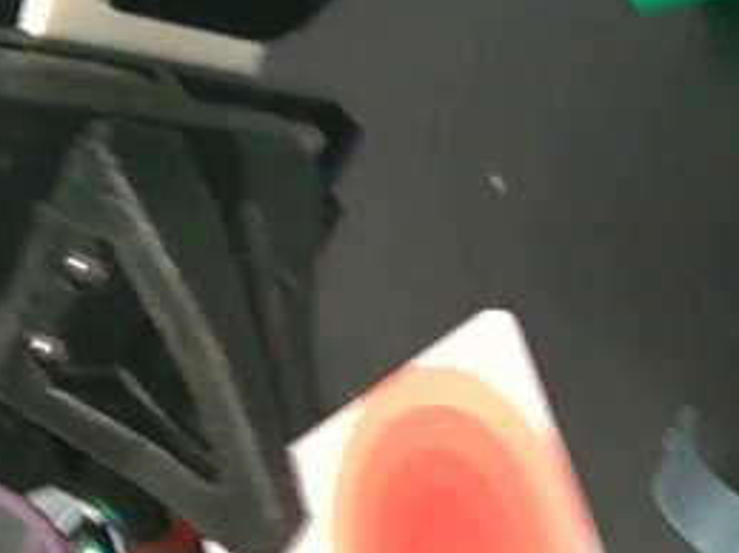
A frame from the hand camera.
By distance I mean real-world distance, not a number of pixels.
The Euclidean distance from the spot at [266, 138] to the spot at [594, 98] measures 294 mm.
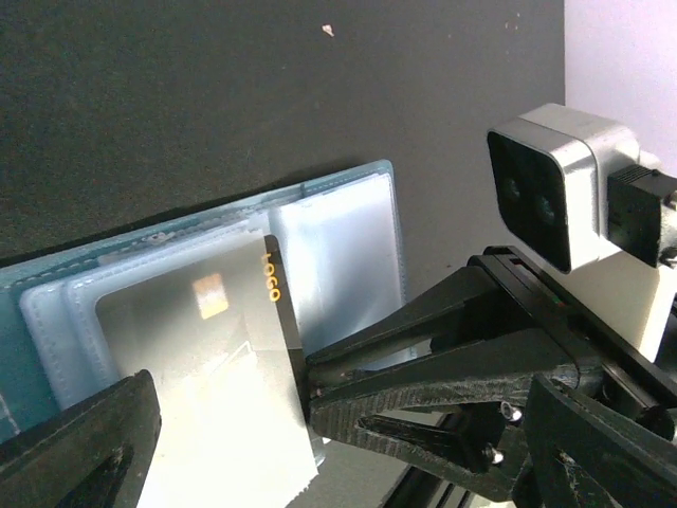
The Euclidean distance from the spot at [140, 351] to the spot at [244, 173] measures 64 mm.
